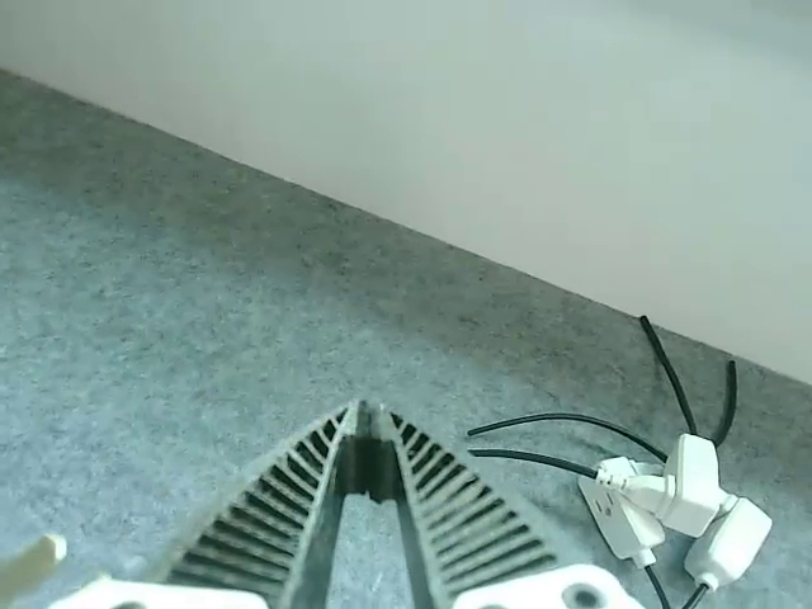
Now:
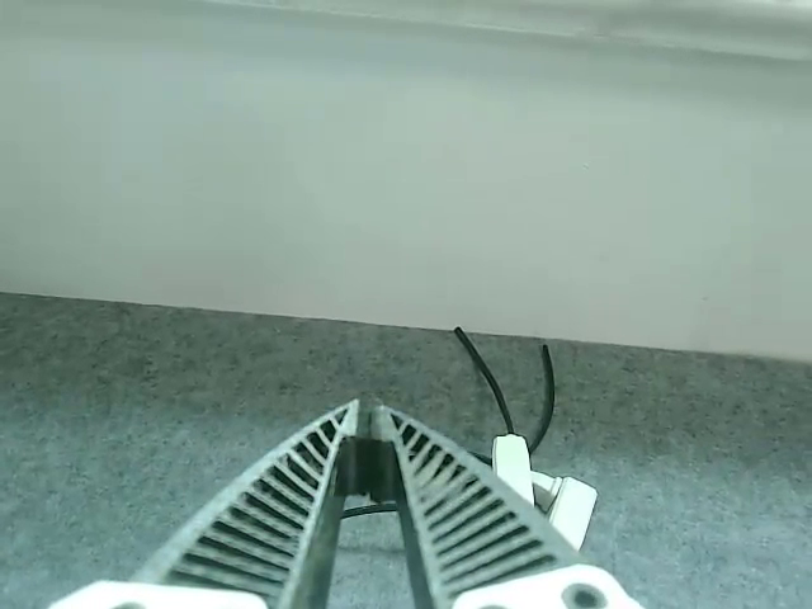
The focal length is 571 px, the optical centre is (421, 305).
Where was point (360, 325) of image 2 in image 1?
[545, 284]
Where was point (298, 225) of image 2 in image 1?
[528, 167]
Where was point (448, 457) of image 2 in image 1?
on the gripper
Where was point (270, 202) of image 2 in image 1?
[511, 137]
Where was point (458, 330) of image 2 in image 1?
[644, 319]
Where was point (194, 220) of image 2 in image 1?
[431, 136]
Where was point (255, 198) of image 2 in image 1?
[498, 129]
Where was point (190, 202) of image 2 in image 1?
[435, 118]
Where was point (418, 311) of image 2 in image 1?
[609, 287]
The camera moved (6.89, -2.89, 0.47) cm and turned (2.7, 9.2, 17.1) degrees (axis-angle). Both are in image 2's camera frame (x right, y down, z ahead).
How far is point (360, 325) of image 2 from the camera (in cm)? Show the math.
Same point in image 1: (545, 284)
Lens distortion: small
Corrected for the turn = (545, 284) rotated by (-2.7, -9.2, -17.1) degrees = (445, 289)
Parallax in x = 445 - 360 = 85 px
Pixels from centre = 445 - 421 = 24 px
Depth = (focal length · move right - pixels from centre · move ahead) / parallax = (571 · 6.89 - 24 · 0.47) / 85 = (3934.19 - 11.28) / 85 = 3922.91 / 85 = 46.2 cm
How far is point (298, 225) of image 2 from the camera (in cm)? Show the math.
Same point in image 1: (528, 167)
Lens distortion: small
Corrected for the turn = (528, 167) rotated by (-2.7, -9.2, -17.1) degrees = (396, 185)
Parallax in x = 396 - 298 = 98 px
Pixels from centre = 396 - 421 = -25 px
Depth = (focal length · move right - pixels from centre · move ahead) / parallax = (571 · 6.89 - (-25) · 0.47) / 98 = (3934.19 - (-11.75)) / 98 = 3945.94 / 98 = 40.3 cm
